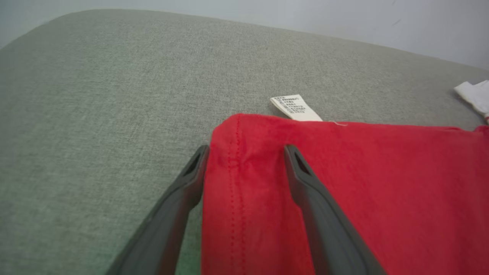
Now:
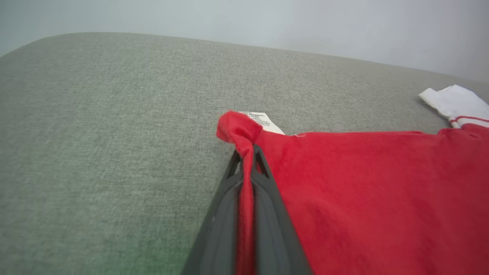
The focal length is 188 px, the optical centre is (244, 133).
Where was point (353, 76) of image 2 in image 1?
[385, 64]
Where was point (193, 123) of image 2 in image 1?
[226, 106]
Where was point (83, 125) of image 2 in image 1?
[117, 103]
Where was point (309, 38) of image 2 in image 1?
[334, 22]
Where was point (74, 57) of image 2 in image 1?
[101, 34]
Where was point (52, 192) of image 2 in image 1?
[93, 167]
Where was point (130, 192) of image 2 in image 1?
[170, 171]
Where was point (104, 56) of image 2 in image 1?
[130, 34]
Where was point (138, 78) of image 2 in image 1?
[167, 57]
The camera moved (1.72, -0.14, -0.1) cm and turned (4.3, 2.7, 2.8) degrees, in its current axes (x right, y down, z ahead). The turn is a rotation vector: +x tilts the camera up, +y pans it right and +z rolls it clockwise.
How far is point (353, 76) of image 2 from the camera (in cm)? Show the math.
In image 1: (385, 64)
Lens distortion: too large to triangulate
Depth by eye ≈ 22.8 cm
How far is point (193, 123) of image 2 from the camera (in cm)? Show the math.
In image 1: (226, 106)
Lens distortion: small
Corrected for the turn = (226, 106) rotated by (-4.3, -2.7, -2.8) degrees = (216, 121)
Disparity in x = 216 − 193 = 23 px
Pixels from centre = 216 − 244 = -28 px
Depth = (focal length × move right − pixels from centre × move ahead) ÷ disparity = (188 × 1.72 − (-28) × (-0.1)) ÷ 23 = (323.36 − 2.8) ÷ 23 = 320.56 ÷ 23 = 13.9 cm
